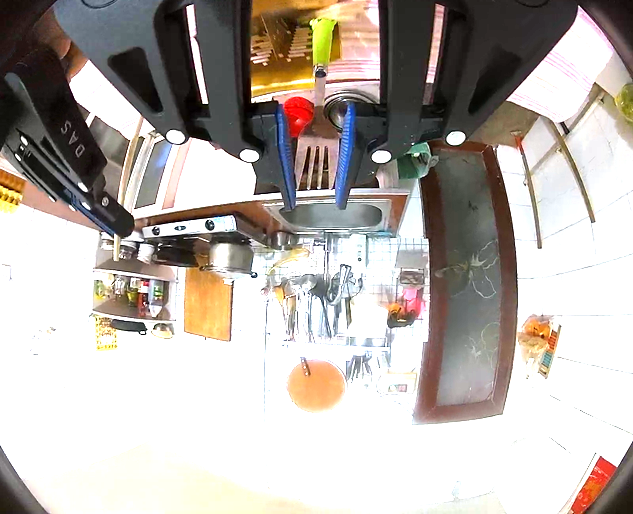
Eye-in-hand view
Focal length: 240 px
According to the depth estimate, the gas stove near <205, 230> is 109 centimeters from the camera.
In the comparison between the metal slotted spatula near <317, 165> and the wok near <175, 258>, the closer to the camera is the metal slotted spatula.
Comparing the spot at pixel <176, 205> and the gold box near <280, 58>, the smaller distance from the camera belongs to the gold box near <280, 58>.
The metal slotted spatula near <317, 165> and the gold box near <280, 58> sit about 85 centimeters from each other.
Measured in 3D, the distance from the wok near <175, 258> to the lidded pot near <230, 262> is 41 centimeters.
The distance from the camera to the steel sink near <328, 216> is 112 centimeters.
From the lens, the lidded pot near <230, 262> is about 114 centimeters away.
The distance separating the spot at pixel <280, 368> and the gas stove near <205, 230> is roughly 92 centimeters.
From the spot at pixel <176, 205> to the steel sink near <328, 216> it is 82 centimeters.
